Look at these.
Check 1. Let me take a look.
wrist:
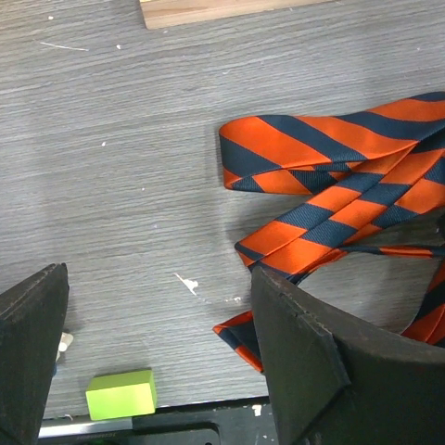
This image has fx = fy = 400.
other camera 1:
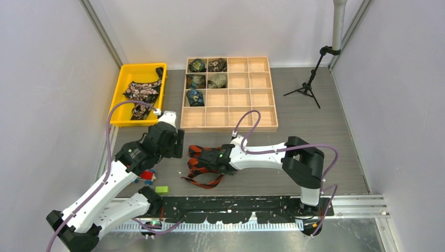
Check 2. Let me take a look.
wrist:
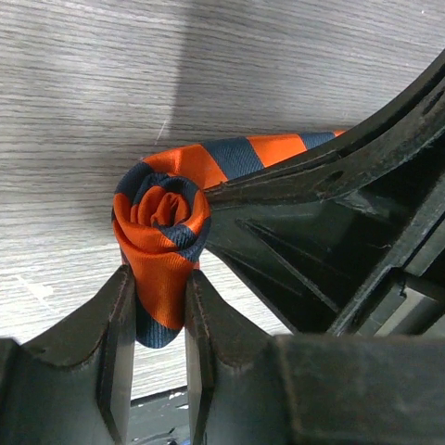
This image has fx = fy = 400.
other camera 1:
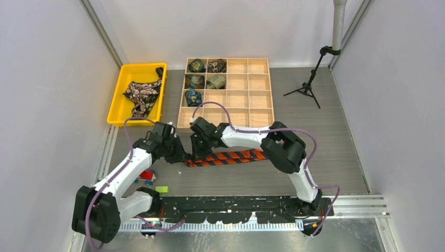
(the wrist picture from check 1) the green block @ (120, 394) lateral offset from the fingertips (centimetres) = 3.1 left
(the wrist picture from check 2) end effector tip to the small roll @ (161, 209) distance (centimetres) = 2.8
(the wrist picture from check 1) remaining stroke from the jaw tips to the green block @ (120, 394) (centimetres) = 1.4
